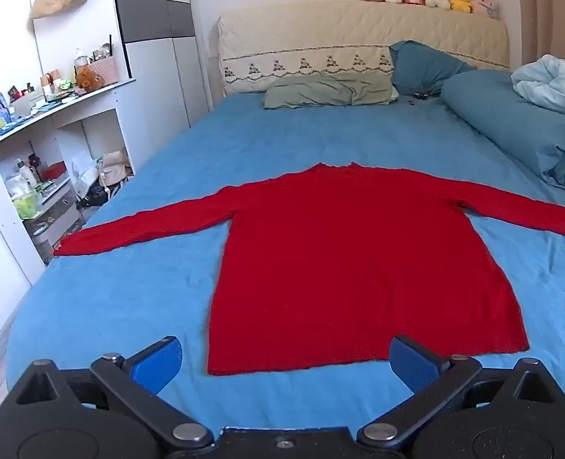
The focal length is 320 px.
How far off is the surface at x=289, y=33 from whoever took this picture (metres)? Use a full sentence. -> Along the camera's viewing axis, the surface at x=289, y=33 is 1.71 m out.
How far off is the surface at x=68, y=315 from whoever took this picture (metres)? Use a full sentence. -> Along the camera's viewing axis, the surface at x=68, y=315 is 0.43 m out.
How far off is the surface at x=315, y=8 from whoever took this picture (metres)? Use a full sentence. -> Along the camera's viewing axis, the surface at x=315, y=8 is 1.63 m out.
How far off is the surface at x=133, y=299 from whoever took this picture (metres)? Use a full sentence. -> Along the camera's viewing axis, the surface at x=133, y=299 is 0.46 m out.
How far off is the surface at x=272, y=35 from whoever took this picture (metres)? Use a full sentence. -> Along the camera's viewing axis, the surface at x=272, y=35 is 1.74 m out.
